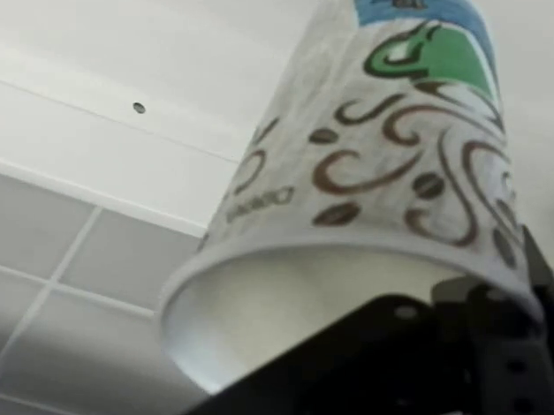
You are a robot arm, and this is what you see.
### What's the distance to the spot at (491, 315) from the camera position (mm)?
116 mm.

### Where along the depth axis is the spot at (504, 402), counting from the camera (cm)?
8.6 cm.

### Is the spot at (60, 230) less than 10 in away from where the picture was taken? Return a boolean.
False

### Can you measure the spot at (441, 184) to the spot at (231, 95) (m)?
0.566 m.

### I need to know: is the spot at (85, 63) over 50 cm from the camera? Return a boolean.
True

